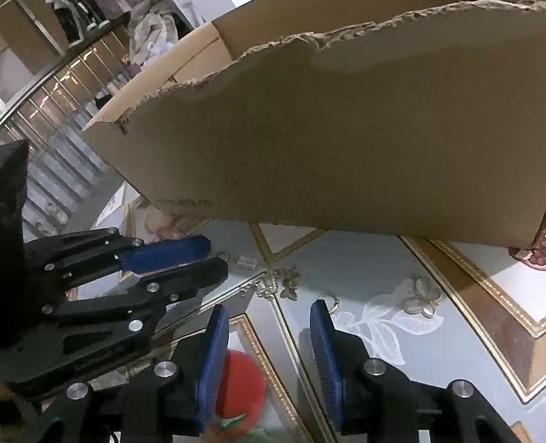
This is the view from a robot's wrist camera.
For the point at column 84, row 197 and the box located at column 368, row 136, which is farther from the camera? point at column 84, row 197
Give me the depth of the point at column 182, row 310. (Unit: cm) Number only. 18.7
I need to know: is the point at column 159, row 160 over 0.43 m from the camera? no
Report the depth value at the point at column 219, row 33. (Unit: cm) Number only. 31.3
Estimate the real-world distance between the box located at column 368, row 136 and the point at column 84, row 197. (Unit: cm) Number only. 266.1
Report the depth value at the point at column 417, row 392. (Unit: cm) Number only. 6.7
